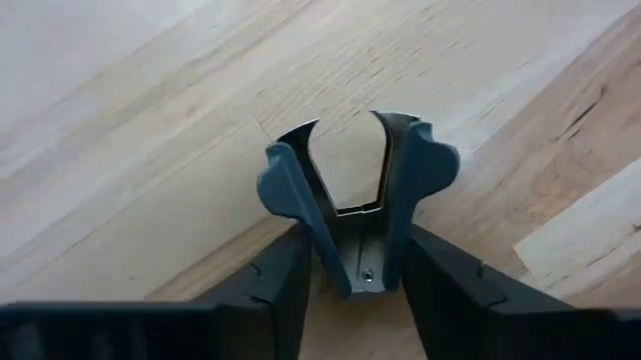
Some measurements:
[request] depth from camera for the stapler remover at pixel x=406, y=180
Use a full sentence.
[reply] Along the camera's viewing axis, the stapler remover at pixel x=406, y=180 is 3.4 inches out.
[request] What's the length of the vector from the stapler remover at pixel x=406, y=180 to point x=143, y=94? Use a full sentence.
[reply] Between the stapler remover at pixel x=406, y=180 and point x=143, y=94, the distance is 3.8 inches.
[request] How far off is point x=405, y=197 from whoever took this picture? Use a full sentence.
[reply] From the look of it, point x=405, y=197 is 3.5 inches from the camera.
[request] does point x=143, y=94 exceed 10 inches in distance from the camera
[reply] no
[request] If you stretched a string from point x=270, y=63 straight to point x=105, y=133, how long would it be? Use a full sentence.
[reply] The distance from point x=270, y=63 to point x=105, y=133 is 2.5 inches.
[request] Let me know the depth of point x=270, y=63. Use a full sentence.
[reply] Seen from the camera, point x=270, y=63 lies at a depth of 4.6 inches.
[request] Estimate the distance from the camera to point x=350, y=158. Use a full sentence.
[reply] In camera coordinates, point x=350, y=158 has a depth of 4.6 inches.
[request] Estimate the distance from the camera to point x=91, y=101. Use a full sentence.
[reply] Seen from the camera, point x=91, y=101 lies at a depth of 4.5 inches.
